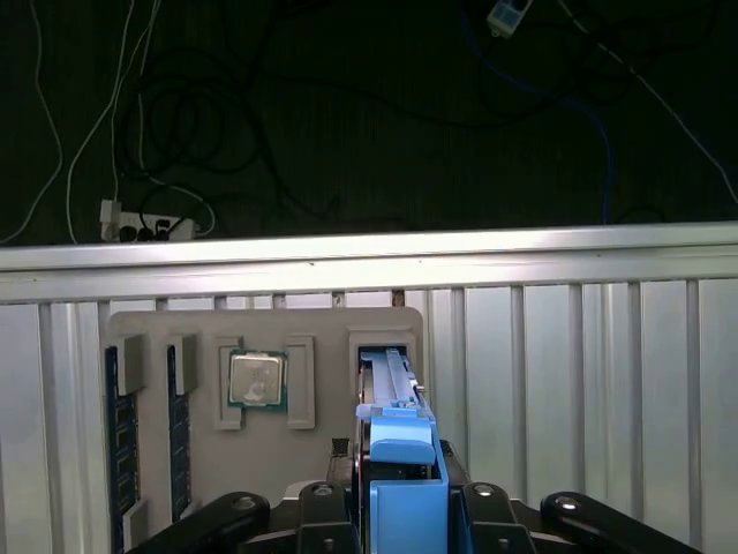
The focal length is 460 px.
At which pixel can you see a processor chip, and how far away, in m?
[255,379], 0.288 m

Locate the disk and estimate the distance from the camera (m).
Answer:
[404, 498], 0.115 m

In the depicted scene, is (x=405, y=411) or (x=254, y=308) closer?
(x=405, y=411)

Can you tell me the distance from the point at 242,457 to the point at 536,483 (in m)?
0.200

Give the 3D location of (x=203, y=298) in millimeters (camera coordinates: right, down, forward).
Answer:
(-111, 10, 305)

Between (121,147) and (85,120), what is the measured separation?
114 mm

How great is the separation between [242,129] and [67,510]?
97.9cm

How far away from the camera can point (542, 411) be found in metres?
0.309

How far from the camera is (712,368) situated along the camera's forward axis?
30.8cm

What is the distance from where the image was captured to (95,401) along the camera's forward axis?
0.308 m

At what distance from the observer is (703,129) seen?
113.3 centimetres

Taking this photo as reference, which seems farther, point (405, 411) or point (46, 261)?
point (46, 261)

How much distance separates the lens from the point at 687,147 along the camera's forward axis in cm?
113.5

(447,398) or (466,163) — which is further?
(466,163)

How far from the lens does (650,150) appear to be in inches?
44.59

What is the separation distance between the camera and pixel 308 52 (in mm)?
1114

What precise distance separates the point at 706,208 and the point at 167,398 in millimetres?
1332

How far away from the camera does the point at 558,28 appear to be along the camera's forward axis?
43.82 inches

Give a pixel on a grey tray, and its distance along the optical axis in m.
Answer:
[313, 329], 0.299 m

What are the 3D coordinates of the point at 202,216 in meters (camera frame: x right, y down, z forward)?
(-0.413, -0.165, 1.127)

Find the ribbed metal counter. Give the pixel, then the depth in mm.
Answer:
(577, 382), 308 mm
